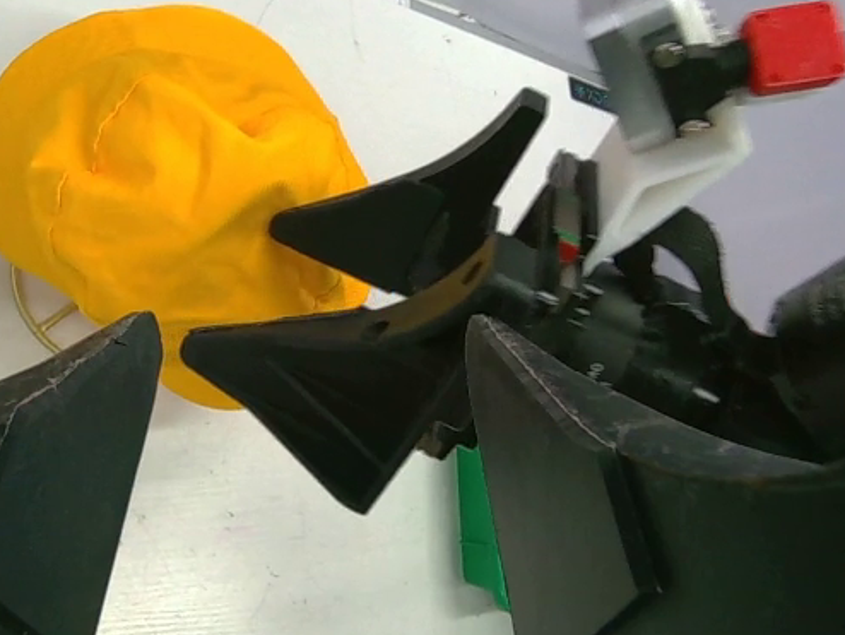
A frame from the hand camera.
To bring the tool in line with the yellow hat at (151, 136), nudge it left.
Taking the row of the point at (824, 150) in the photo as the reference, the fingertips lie below it.
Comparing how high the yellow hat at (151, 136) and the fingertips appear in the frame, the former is higher.
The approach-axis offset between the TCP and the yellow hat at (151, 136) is 0.131 metres.
